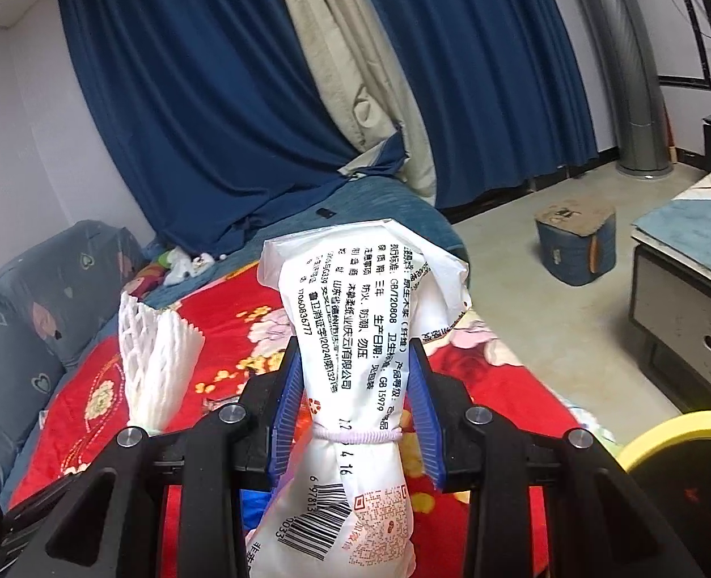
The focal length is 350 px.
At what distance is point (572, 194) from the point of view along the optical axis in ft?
5.476

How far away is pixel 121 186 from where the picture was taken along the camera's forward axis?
1.604 meters

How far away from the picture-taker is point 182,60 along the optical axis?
1313 millimetres

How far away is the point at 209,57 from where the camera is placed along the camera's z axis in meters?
1.338

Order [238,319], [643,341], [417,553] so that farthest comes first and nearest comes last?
[643,341]
[238,319]
[417,553]

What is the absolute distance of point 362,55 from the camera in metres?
1.380

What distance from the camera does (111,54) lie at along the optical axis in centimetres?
119.3

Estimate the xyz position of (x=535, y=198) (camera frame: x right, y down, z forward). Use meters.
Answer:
(1.063, -0.514, 1.805)

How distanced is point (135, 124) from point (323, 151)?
101.3 centimetres

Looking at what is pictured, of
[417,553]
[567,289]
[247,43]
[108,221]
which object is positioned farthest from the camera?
[108,221]

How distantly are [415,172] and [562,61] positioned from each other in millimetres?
1146

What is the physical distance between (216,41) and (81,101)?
0.910 m

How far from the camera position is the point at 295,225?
1.365 m

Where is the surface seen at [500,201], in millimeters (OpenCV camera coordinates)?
(870, -512, 1911)

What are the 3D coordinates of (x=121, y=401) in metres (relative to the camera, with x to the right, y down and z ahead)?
(-0.404, 0.205, 0.483)

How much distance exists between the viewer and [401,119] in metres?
1.478

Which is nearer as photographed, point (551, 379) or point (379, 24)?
point (551, 379)

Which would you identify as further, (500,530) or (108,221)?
(108,221)

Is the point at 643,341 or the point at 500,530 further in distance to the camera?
the point at 643,341

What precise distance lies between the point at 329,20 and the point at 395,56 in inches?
15.38

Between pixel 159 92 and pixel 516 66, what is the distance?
1.904 m

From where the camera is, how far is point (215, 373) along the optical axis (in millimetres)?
451

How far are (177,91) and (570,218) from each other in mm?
1862
